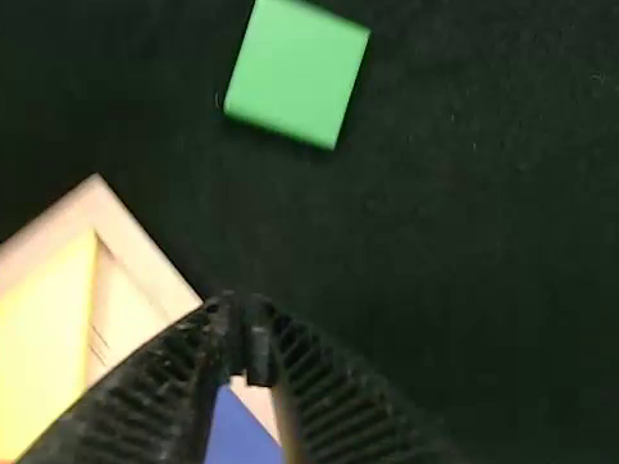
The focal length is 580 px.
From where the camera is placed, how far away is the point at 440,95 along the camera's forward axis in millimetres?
194

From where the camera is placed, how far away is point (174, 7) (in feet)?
0.573

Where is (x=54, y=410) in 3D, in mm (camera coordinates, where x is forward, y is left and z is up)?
(170, 76, -53)

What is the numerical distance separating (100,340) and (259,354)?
0.261 feet

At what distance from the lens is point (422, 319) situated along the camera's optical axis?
198 millimetres

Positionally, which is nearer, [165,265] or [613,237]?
[165,265]

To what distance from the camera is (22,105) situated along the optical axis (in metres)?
0.166

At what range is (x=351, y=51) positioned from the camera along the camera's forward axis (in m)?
0.182

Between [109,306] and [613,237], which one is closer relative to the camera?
[109,306]

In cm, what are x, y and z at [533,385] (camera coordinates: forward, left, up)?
(20.8, -7.8, -5.4)

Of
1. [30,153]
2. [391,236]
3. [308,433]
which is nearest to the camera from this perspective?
[308,433]

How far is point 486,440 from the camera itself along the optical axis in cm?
20.6

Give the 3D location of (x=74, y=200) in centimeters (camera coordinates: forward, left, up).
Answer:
(17.1, 7.0, 0.9)

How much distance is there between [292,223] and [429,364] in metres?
0.068

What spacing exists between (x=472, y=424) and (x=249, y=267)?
96 millimetres

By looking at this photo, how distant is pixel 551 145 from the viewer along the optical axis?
0.667ft

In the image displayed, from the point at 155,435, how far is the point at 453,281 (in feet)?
0.434

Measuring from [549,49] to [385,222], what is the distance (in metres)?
0.081

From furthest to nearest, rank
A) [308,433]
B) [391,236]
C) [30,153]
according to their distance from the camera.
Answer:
1. [391,236]
2. [30,153]
3. [308,433]

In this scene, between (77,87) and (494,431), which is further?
(494,431)

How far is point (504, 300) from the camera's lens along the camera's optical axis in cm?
20.4

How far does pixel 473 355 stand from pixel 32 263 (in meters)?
0.145

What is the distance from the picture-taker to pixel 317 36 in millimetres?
180
